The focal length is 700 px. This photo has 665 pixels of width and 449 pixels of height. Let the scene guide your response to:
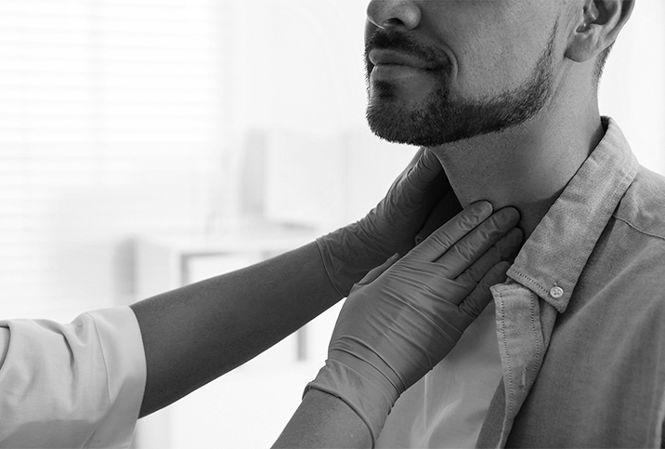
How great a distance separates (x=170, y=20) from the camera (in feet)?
9.16

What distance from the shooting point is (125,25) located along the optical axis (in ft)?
8.95

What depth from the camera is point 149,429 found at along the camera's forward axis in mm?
2656

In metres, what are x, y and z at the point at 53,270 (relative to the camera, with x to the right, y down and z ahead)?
(-1.08, 0.18, 2.71)

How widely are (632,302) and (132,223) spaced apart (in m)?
2.29

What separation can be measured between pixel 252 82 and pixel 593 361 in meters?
2.32

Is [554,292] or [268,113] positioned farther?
[268,113]

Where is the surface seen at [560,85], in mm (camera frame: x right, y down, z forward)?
(346, -212, 1062)

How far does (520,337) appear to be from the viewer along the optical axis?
93 cm

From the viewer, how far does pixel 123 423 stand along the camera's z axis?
1.16 meters

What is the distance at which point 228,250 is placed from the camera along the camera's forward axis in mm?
2629

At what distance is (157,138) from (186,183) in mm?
215

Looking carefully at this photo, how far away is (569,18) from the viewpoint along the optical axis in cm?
104

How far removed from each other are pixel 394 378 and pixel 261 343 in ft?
1.12

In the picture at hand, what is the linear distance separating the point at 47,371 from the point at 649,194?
36.8 inches

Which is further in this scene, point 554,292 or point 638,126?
point 638,126

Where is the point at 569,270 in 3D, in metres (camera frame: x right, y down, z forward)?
(0.32, 0.06, 0.95)

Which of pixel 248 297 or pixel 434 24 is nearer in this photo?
pixel 434 24

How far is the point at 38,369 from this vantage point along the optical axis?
1096mm

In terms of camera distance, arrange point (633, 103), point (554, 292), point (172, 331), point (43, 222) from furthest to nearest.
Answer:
point (633, 103), point (43, 222), point (172, 331), point (554, 292)

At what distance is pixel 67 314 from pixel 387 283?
2023mm

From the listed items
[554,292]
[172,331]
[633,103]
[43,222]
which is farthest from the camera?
[633,103]

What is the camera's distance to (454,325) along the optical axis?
3.39ft
